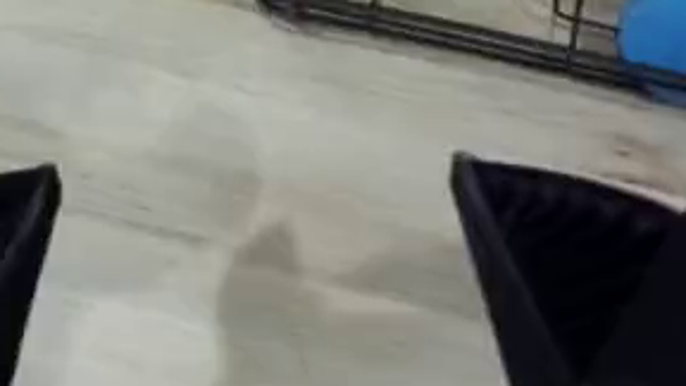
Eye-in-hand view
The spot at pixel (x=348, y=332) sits 0.48m from the camera.
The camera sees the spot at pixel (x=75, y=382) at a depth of 0.47m.
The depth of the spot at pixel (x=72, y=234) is 0.48m.
